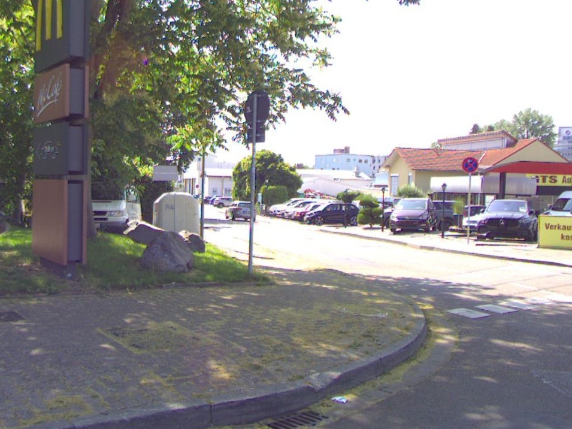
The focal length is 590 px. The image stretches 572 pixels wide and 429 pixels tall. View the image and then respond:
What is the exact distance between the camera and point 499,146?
62.8 meters

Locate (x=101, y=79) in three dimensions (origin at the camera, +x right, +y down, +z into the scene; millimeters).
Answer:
(-3162, -2222, 9713)

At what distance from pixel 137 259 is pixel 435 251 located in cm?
1120

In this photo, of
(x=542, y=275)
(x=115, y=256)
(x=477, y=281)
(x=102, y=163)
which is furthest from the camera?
(x=102, y=163)

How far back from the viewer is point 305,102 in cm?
1349

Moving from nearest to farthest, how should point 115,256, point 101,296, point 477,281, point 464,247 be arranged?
point 101,296 → point 115,256 → point 477,281 → point 464,247

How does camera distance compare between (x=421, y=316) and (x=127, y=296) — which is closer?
(x=127, y=296)

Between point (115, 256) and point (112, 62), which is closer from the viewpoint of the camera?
point (115, 256)

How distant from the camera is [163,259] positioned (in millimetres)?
8758

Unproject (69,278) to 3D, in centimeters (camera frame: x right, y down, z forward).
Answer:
(-289, 83, 758)

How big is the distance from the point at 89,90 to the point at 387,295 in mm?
6302

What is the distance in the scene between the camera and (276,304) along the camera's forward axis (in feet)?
24.5

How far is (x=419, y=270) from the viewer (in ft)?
44.0

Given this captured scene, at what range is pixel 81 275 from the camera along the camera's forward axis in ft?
25.4

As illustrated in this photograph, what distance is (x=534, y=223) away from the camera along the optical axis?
73.7 feet

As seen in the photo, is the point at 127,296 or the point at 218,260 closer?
the point at 127,296

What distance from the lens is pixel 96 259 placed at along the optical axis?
857 centimetres

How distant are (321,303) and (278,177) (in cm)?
5190

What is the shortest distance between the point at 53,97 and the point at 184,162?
41.9m

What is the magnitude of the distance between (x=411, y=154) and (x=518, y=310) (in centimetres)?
5450

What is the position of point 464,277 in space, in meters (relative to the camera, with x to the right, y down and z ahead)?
(3.41, 1.17, 12.38)

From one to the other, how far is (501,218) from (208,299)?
1986cm

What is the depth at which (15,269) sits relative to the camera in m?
7.48
